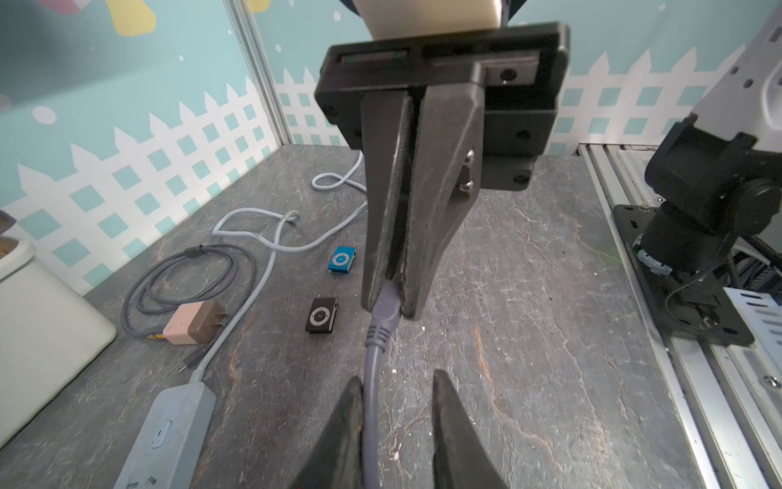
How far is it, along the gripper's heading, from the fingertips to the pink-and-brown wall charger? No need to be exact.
~170 mm
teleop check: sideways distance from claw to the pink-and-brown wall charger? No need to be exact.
226 mm left
